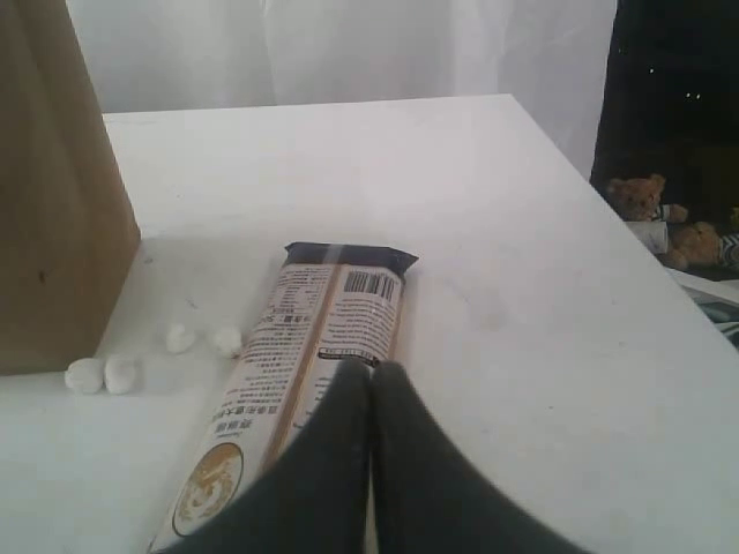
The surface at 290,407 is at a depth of 0.289 m.
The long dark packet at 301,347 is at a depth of 0.324 m.
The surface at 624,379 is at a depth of 0.336 m.
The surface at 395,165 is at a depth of 0.577 m.
